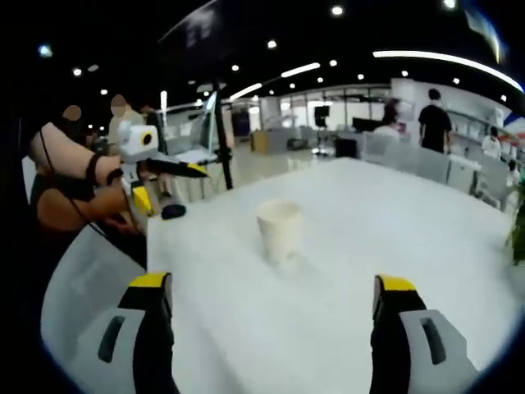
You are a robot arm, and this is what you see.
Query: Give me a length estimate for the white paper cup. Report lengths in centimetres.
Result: 12.3 centimeters
